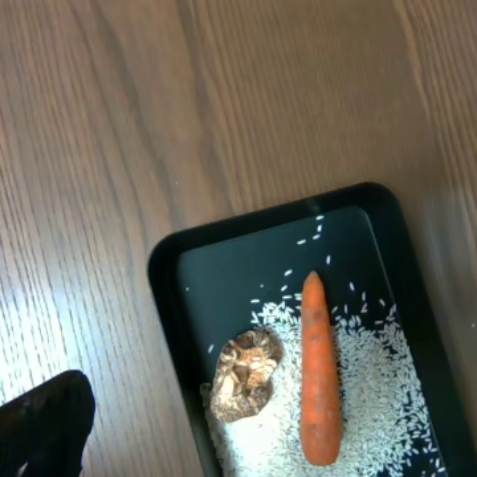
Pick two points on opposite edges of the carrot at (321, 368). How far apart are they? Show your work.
True size ≈ 2.4 cm
Edge pixels: (302, 368), (335, 368)
Apparent size = 335 − 302 = 33 px
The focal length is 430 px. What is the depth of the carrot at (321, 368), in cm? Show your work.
Depth = focal length × true size / apparent size = 430 × 2.4 / 33 = 31.3 cm
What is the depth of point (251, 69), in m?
0.349
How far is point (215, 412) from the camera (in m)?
0.292
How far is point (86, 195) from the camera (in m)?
0.310
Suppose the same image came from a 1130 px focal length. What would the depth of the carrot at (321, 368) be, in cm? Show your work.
Depth = focal length × true size / apparent size = 1130 × 2.4 / 33 = 82.2 cm
